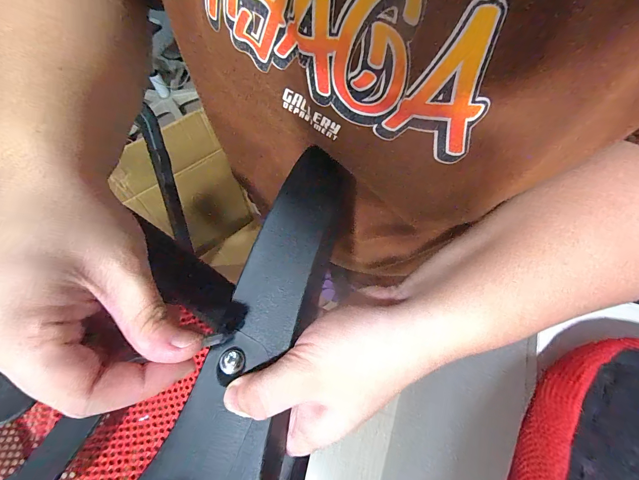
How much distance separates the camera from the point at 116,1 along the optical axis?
20.7 cm

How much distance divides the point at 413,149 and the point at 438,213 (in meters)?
0.062

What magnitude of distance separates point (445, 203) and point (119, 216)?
0.576ft

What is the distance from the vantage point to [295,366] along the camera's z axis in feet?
0.479

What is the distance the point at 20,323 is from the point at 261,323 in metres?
0.098

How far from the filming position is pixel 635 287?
0.156 meters

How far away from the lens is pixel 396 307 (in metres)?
0.153

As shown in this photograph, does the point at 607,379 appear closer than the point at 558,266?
No

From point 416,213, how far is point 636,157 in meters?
0.111

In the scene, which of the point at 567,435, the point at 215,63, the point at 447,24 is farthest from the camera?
the point at 567,435

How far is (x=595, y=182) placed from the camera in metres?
0.159

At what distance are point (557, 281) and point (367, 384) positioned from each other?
10.2 cm

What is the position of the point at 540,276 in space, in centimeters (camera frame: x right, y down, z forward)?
(10.5, 1.7, 14.9)

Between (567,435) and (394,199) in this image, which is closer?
(394,199)

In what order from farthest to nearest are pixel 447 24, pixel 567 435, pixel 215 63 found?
pixel 567 435
pixel 215 63
pixel 447 24

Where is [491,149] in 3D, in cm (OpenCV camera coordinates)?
(8.1, -4.2, 14.8)

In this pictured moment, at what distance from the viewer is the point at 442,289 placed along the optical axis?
15.6 cm

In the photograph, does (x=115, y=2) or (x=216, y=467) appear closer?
(x=216, y=467)

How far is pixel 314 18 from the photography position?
137 millimetres

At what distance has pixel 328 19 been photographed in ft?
0.451

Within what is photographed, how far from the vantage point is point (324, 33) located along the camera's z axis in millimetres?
141

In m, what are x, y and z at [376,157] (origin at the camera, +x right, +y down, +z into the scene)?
(0.033, -0.047, 0.179)

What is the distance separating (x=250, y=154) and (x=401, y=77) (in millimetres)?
159
